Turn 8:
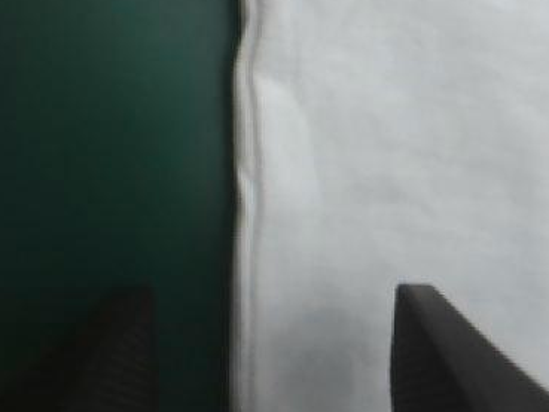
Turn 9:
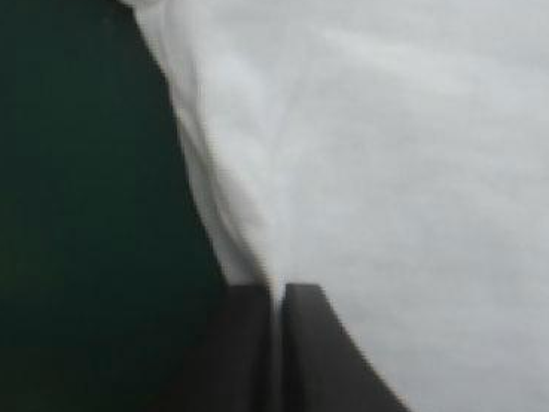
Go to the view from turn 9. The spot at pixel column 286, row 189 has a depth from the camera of 12 cm.
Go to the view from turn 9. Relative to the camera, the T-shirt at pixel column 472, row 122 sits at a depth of 12 cm.
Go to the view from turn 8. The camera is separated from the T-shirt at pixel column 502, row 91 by 14 cm.
